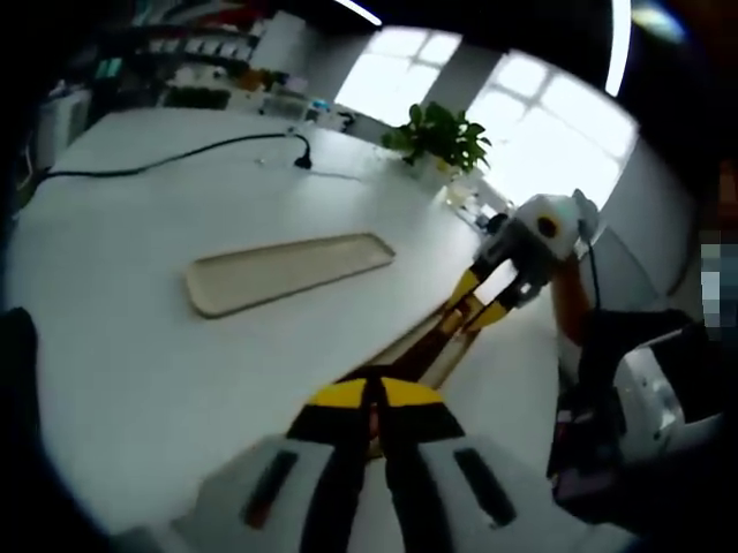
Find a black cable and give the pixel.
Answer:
[174,159]

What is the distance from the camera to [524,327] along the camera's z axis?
0.357 m

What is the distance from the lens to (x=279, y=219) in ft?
0.842

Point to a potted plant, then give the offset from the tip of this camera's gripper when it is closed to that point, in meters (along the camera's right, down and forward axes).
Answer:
[443,135], offset (0.270, -0.600, 0.698)

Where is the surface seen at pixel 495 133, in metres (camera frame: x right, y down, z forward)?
(1.288, -1.516, 2.053)

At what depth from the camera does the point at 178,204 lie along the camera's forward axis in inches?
7.34

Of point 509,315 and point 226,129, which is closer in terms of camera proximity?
point 509,315

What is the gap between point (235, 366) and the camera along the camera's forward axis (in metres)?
0.119

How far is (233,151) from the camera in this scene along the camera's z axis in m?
0.350

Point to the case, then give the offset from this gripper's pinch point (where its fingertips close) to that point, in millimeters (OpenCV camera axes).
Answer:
(429,345), offset (51, 15, 86)

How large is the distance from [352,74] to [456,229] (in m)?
4.080

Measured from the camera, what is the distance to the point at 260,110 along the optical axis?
2007mm

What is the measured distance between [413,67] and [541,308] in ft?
11.547

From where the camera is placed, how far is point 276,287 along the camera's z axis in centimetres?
18.2

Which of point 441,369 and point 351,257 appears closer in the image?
point 441,369

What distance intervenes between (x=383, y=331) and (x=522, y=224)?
0.604 ft

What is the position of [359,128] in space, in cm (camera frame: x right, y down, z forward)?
(-16.7, -144.0, 208.8)

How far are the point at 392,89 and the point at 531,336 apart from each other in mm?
3602

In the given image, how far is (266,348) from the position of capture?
0.140m
